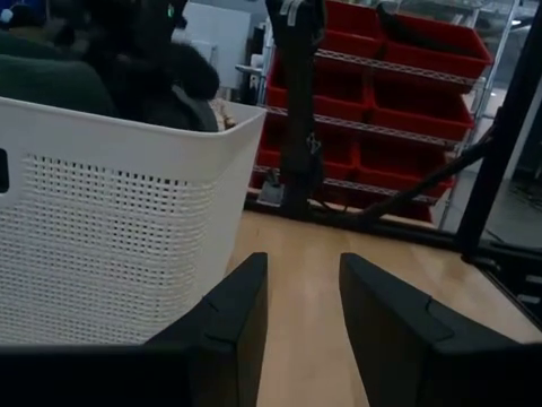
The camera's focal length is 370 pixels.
Question: Which is farther away in this picture, the spot at <379, 180> or the spot at <321, 329>?
Answer: spot at <379, 180>

Question: Along the viewing direction, how far away is the spot at <75, 343>? Use cm. Number only.
Answer: 20.2

Question: What's the distance from my viewpoint to the spot at <85, 249>? Use cm. Number only.
Answer: 18.3

Question: Estimate the distance between the camera and the spot at <474, 126>. Use cm. Number only.
Answer: 214.7

Question: Checking: how far is the spot at <379, 180> from the spot at <75, 343>? Use cm. Number only.
Answer: 201.2

Question: Does the spot at <134, 258> lie beyond 8 centimetres of the camera? Reply YES or NO.
Answer: YES

